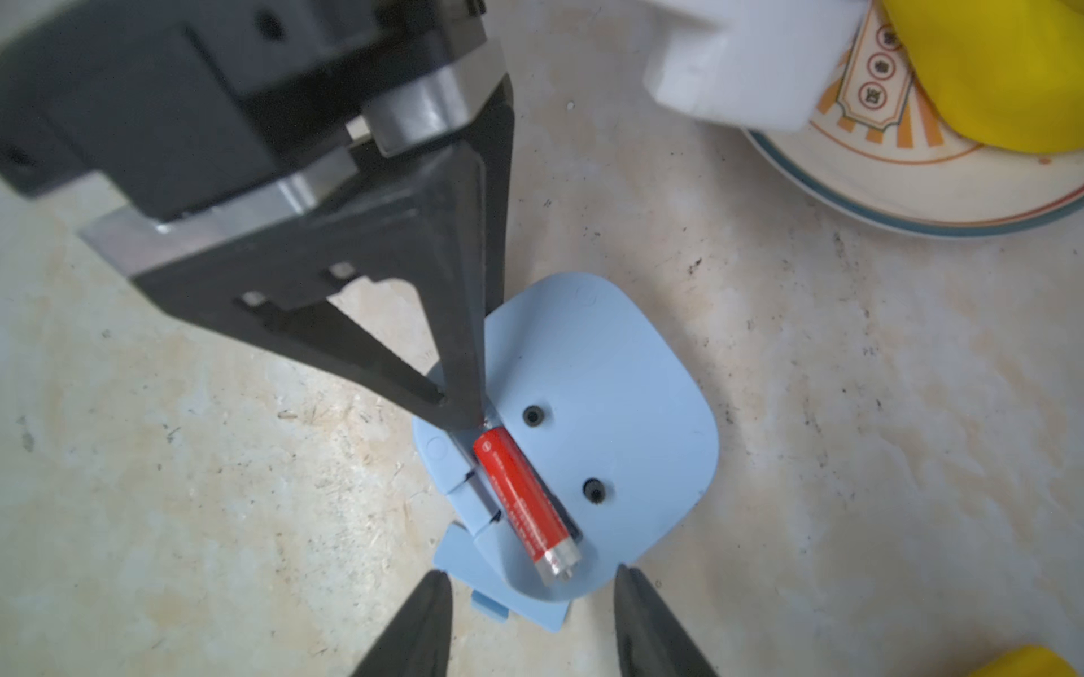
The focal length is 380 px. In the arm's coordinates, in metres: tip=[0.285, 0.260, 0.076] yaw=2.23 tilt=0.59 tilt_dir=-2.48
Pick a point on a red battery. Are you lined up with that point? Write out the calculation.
Red battery: pixel (522, 499)
Spot straight below the gripper: (537, 542)
Gap right in the picture ≈ -0.004 m
Gap up in the picture ≈ 0.012 m
Picture right, in the arm's axes = (cos(yaw), sin(yaw)) = (cos(2.23), sin(2.23)) = (-0.612, 0.790)
Picture up, in the arm's axes = (-sin(yaw), cos(yaw)) = (-0.790, -0.612)
Move = gap right × picture right + gap up × picture up = -0.004 × (-0.612, 0.790) + 0.012 × (-0.790, -0.612) = (-0.007, -0.011) m
Goal = tip + move = (0.285, 0.260) + (-0.007, -0.011) = (0.278, 0.249) m
Distance to move = √((-0.007)² + (-0.011)²) = 0.013 m
Lined up (within 0.02 m)? 0.013 < 0.02, so yes
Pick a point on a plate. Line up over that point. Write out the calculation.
Plate: pixel (881, 193)
Spot straight below the gripper: (537, 542)
Gap right in the picture ≈ 0.138 m
Gap up in the picture ≈ 0.121 m
Picture right, in the arm's axes = (cos(yaw), sin(yaw)) = (cos(2.23), sin(2.23)) = (-0.612, 0.790)
Picture up, in the arm's axes = (-sin(yaw), cos(yaw)) = (-0.790, -0.612)
Move = gap right × picture right + gap up × picture up = 0.138 × (-0.612, 0.790) + 0.121 × (-0.790, -0.612) = (-0.180, 0.035) m
Goal = tip + move = (0.285, 0.260) + (-0.180, 0.035) = (0.105, 0.295) m
Distance to move = √((-0.180)² + 0.035²) = 0.183 m
Already lined up (within 0.02 m)? 0.183 ≥ 0.02, so no
